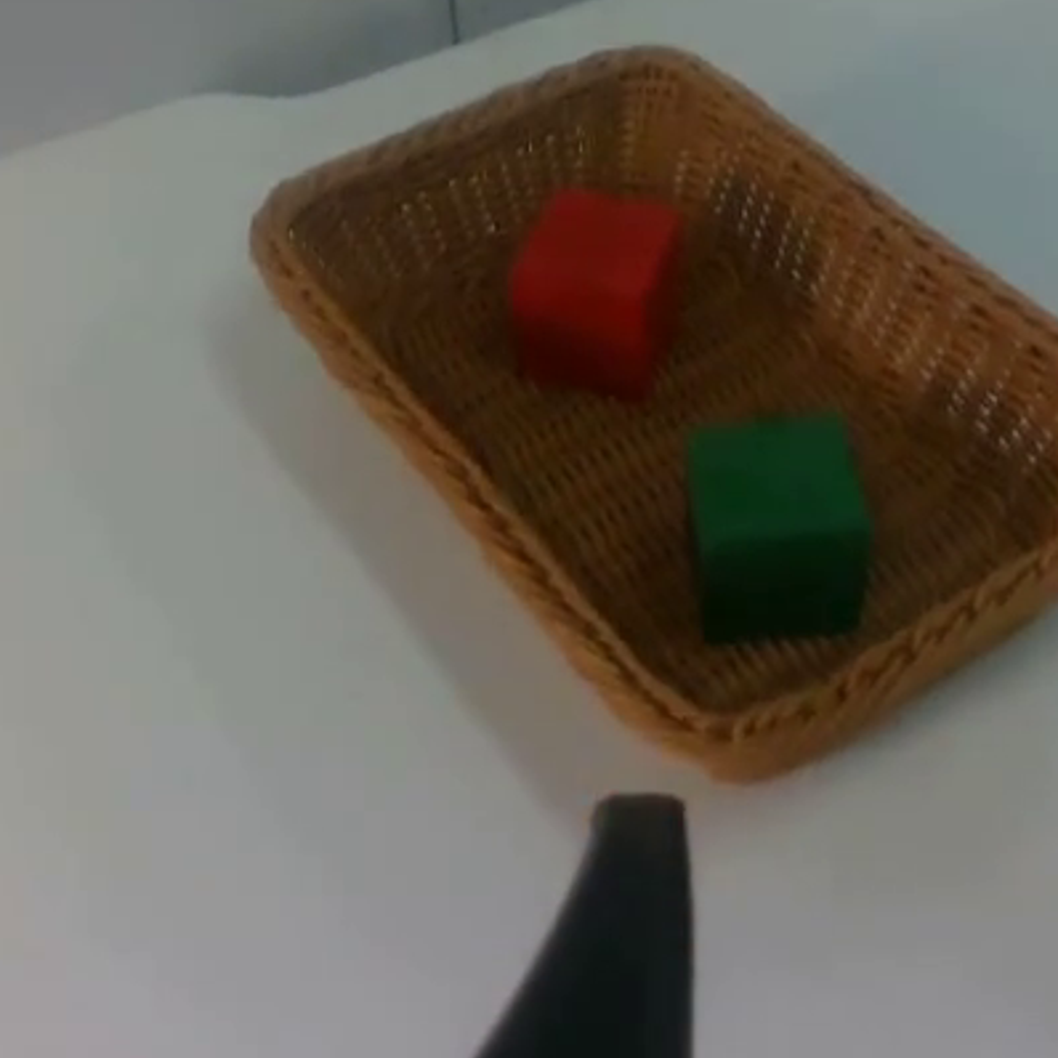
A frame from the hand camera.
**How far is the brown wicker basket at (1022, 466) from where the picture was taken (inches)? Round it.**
21 inches

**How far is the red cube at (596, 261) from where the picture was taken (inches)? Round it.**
22 inches

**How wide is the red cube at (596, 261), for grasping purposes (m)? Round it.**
0.06 meters

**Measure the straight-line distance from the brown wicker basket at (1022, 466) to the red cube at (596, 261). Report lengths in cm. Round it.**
16 centimeters

